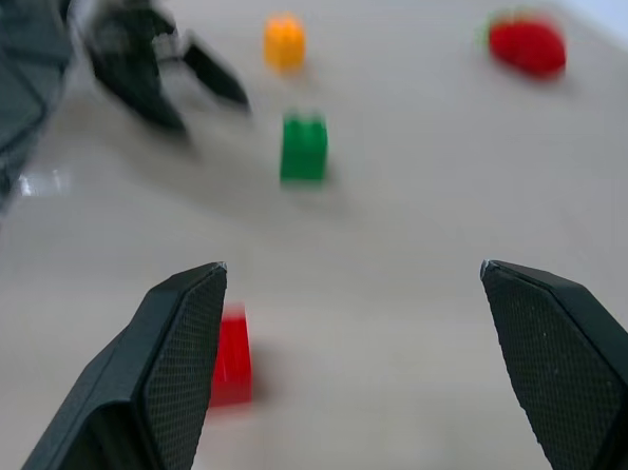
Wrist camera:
Q: 0.6 m — is pixel [99, 57] closer than that to the camera?
A: Yes
Q: Pixel [93, 10] from pixel [168, 352], distance? Round it.
A: 0.28 m
Q: Along the viewing direction, how far away is pixel [189, 92]? Round it.
A: 0.35 m
Q: Let me know how far beyond pixel [168, 352] pixel [93, 10] sits along the viewing direction. Round it.
A: 0.20 m
